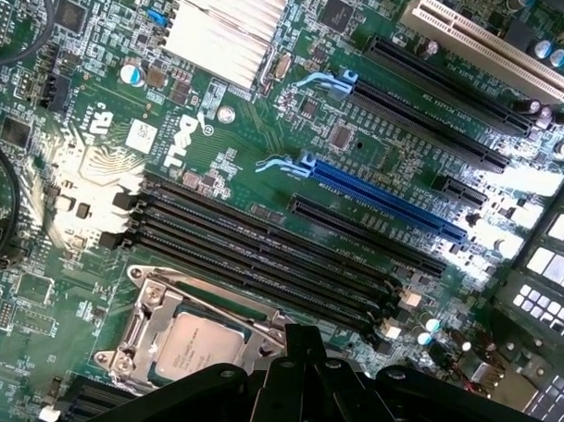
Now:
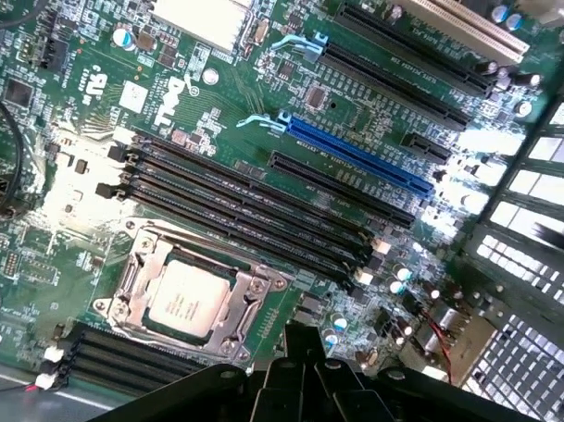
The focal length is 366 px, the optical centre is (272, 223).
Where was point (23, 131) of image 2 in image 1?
[20, 173]
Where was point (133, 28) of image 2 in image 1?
[143, 62]
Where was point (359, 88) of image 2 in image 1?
[388, 127]
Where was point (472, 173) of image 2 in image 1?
[507, 217]
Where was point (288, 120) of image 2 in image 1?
[312, 164]
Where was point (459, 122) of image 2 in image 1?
[498, 165]
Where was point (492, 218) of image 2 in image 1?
[528, 265]
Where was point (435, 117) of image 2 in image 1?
[470, 159]
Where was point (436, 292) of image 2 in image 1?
[468, 345]
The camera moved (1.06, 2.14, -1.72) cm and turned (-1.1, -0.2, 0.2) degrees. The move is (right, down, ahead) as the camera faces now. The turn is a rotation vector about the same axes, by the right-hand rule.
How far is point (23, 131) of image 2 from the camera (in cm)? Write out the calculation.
Match in image 1: (20, 173)
Lens distortion: small
With the camera's turn undone = (20, 173) rotated by (1.1, 0.2, -0.2) degrees = (21, 167)
Parallax in y = 167 - 131 = 36 px
Pixels from centre = 167 - 223 = -56 px
Depth = (focal length × move down - pixels from centre × move ahead) / parallax = (366 × 2.14 - (-56) × (-1.72)) / 36 = (783.24 - 96.32) / 36 = 686.92 / 36 = 19.1 cm
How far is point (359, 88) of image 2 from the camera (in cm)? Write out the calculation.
Match in image 1: (388, 127)
Lens distortion: small
With the camera's turn undone = (388, 127) rotated by (1.1, 0.2, -0.2) degrees = (390, 119)
Parallax in x = 390 - 359 = 31 px
Pixels from centre = 390 - 272 = 118 px
Depth = (focal length × move right - pixels from centre × move ahead) / parallax = (366 × 1.06 - 118 × (-1.72)) / 31 = (387.96 - (-202.96)) / 31 = 590.92 / 31 = 19.1 cm
